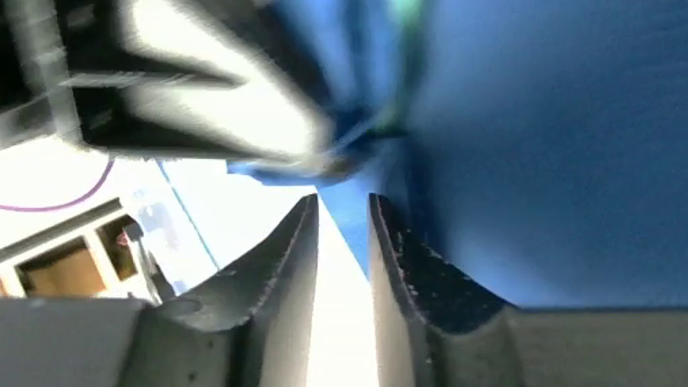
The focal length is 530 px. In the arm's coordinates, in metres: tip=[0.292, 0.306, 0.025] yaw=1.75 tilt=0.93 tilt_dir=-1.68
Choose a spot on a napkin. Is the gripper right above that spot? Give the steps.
Napkin: pixel (589, 59)
Spot straight below the gripper: (378, 189)
Error right in the picture ≈ 0.045 m
Error up in the picture ≈ 0.059 m
Picture right, in the arm's axes = (cos(yaw), sin(yaw)) = (cos(1.75), sin(1.75)) = (-0.178, 0.984)
Picture up, in the arm's axes = (-sin(yaw), cos(yaw)) = (-0.984, -0.178)
Move = error right × picture right + error up × picture up = 0.045 × (-0.178, 0.984) + 0.059 × (-0.984, -0.178) = (-0.066, 0.034) m
Goal = tip + move = (0.292, 0.306) + (-0.066, 0.034) = (0.226, 0.340) m
Distance to move = √((-0.066)² + 0.034²) = 0.074 m
Lined up (within 0.02 m)? 0.074 ≥ 0.02, so no
